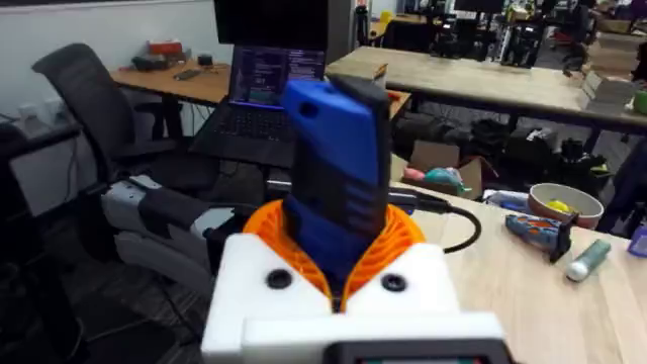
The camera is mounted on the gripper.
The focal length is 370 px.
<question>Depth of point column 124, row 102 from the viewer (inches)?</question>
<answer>~70.5 in</answer>
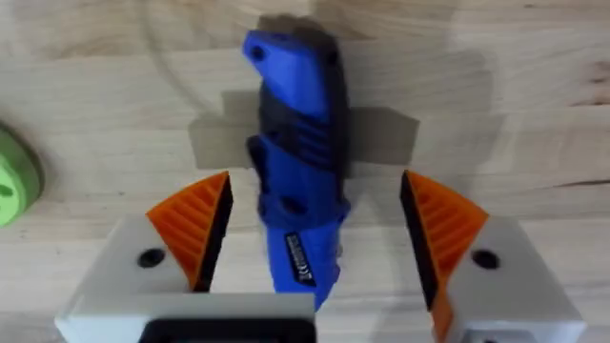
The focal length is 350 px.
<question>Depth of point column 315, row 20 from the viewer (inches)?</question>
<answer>~6.9 in</answer>
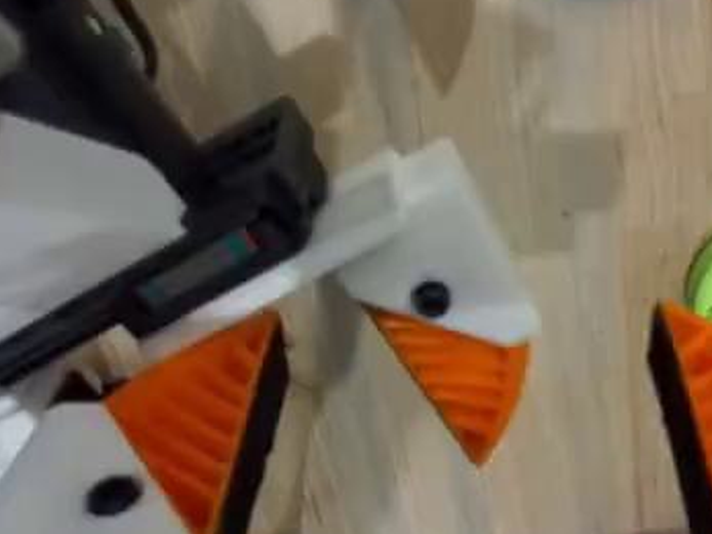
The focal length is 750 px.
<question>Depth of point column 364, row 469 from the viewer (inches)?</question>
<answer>~17.8 in</answer>
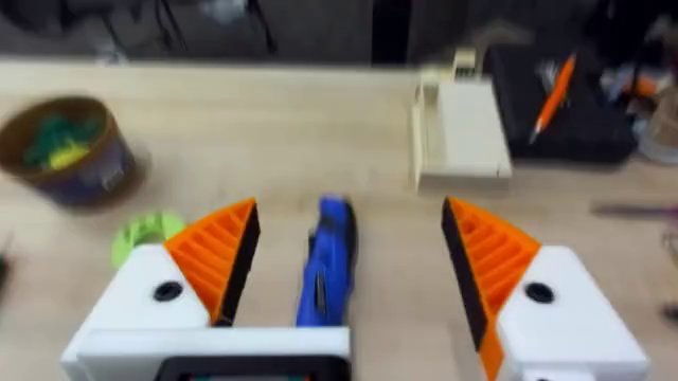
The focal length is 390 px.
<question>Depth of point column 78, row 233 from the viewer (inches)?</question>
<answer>~19.4 in</answer>
